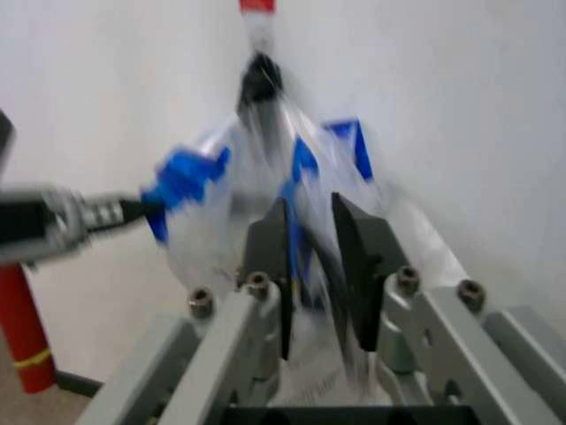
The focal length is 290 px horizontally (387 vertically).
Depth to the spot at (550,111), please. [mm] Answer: I'd say 355 millimetres.
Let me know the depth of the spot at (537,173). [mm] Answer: 375 millimetres from the camera.
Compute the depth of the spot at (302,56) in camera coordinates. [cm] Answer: I'd estimate 43.0 centimetres.
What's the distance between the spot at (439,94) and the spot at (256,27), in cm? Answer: Just about 27.1 centimetres.
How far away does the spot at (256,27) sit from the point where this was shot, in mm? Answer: That's 439 millimetres.
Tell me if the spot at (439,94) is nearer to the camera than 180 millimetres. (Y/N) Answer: N
